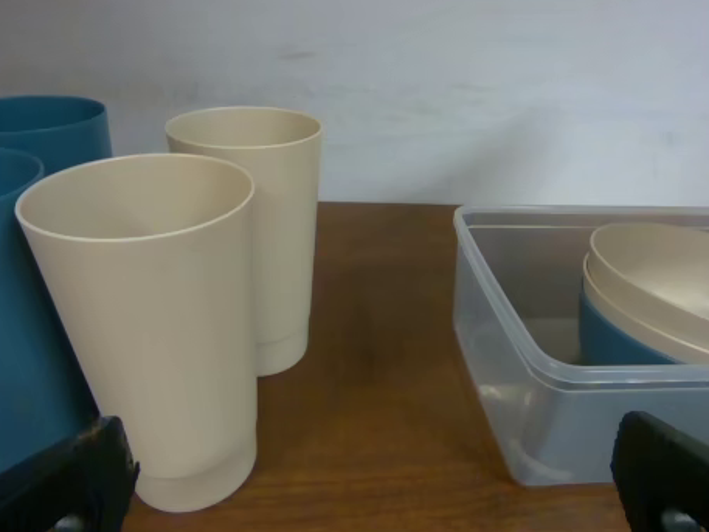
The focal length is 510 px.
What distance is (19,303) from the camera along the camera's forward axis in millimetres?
221

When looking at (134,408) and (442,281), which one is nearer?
(134,408)

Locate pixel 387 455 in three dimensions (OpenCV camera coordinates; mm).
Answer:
(20, 113, 300)

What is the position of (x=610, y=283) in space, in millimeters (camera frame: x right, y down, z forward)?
(159, 11, 304)

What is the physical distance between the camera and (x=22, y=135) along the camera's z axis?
0.888ft

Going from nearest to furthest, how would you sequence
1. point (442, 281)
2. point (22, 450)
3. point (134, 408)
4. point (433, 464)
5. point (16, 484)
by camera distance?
point (16, 484) → point (134, 408) → point (22, 450) → point (433, 464) → point (442, 281)

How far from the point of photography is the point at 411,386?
0.351 m

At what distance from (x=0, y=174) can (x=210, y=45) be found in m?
0.343

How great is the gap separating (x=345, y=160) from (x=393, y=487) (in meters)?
0.414

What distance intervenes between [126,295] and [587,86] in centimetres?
56.8

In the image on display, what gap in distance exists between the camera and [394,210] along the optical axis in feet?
2.016

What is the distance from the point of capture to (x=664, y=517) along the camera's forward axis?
0.080 m

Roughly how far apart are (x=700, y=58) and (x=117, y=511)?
27.68 inches

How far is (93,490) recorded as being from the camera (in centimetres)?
8.5

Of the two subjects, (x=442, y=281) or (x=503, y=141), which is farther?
(x=503, y=141)

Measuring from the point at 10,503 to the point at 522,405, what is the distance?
0.239 m

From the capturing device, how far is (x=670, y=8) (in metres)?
0.531

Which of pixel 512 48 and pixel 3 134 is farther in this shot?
pixel 512 48

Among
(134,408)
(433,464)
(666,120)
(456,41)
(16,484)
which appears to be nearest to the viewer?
(16,484)

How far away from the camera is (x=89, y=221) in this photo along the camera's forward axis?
23.5 cm

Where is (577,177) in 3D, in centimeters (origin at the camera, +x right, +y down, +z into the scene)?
(28.5, -11.3, 62.8)

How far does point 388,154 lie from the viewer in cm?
60.6

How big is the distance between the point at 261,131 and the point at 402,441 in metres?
0.220
